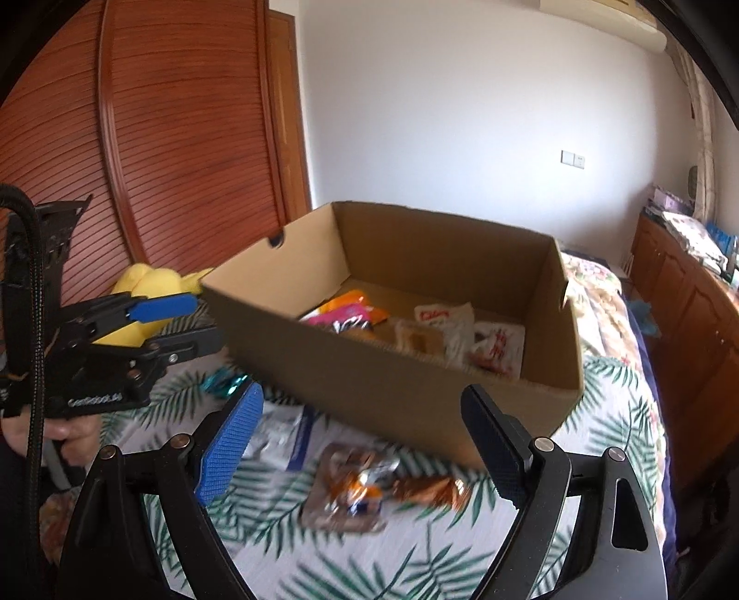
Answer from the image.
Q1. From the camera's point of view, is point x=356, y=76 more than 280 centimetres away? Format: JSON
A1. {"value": false}

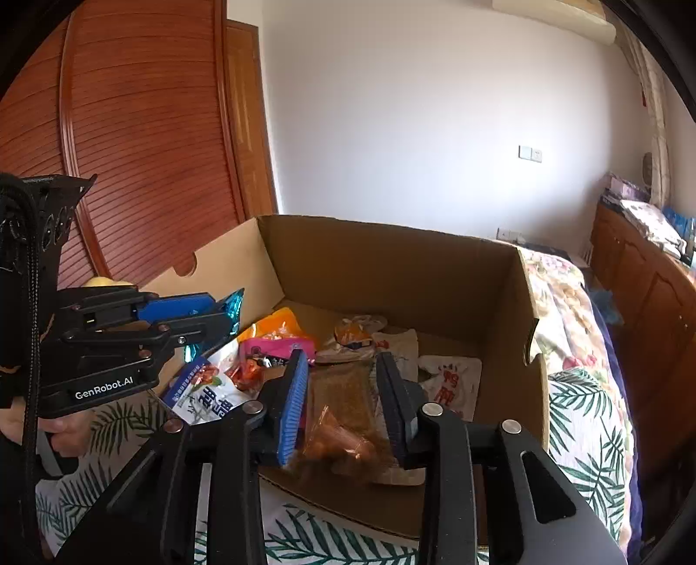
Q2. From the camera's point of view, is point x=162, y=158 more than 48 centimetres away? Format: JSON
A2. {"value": true}

